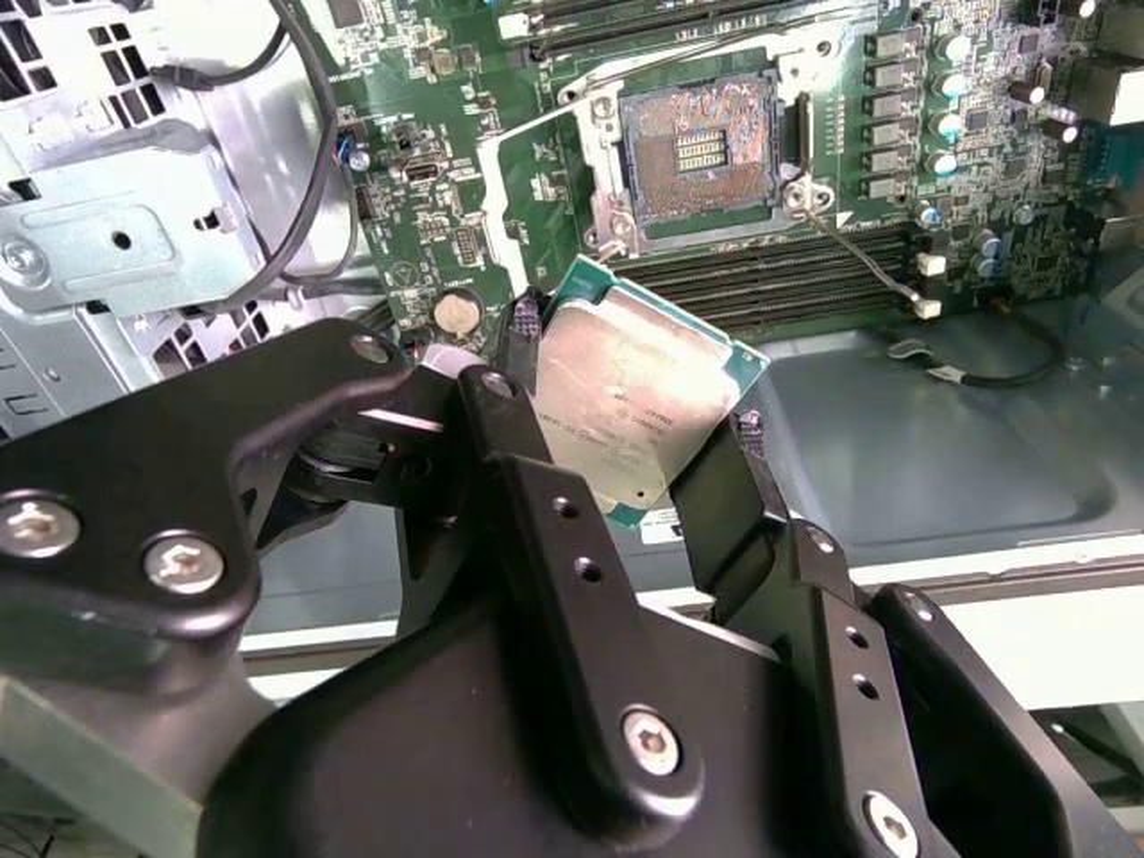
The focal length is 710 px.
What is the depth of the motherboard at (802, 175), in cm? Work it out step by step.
Physical size: about 30.3 cm
Edges: (356, 175), (1130, 175)
Apparent size = 1130 - 356 = 774 px
Depth = focal length * physical size / apparent size = 710 * 30.3 / 774 = 27.8 cm
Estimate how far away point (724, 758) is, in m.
0.074
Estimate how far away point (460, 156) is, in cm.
28.1
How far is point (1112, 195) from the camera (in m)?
0.276
